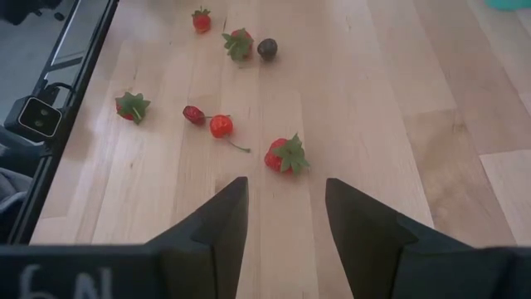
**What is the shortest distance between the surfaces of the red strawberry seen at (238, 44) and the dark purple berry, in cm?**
1.5 centimetres.

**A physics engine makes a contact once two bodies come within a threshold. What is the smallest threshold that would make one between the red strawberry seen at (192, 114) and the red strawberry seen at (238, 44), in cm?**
8.3 centimetres.

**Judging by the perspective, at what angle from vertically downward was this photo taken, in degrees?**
31 deg.

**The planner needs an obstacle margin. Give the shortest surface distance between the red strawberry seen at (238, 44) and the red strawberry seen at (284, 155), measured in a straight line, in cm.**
14.2 centimetres.

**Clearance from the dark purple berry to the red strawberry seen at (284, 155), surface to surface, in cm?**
12.4 centimetres.

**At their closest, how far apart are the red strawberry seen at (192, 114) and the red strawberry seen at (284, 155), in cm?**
9.8 centimetres.

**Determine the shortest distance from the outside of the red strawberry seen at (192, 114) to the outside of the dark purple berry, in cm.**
9.7 centimetres.

